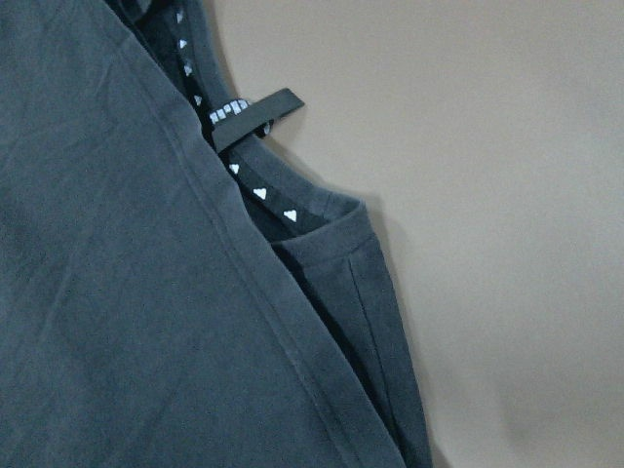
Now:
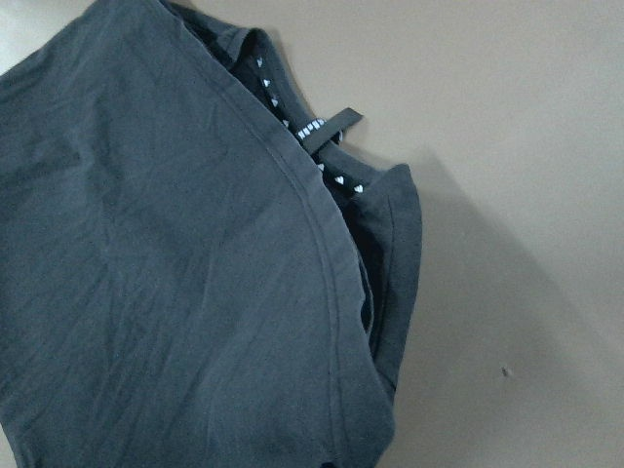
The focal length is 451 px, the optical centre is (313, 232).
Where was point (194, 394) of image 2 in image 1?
out of view
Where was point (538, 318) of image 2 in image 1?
out of view
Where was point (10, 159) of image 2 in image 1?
out of view
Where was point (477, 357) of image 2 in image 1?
out of view
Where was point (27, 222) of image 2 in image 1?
out of view
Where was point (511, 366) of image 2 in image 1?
out of view
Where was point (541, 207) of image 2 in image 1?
out of view
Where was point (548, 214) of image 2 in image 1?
out of view
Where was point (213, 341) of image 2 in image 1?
out of view
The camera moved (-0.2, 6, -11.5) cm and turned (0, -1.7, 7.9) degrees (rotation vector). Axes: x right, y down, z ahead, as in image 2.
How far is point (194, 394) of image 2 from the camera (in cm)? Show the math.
Same point in image 1: out of view, so can't triangulate
Estimated depth ≈ 31.4 cm
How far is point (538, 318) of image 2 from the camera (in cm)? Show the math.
Same point in image 1: out of view, so can't triangulate
Estimated depth ≈ 26.0 cm
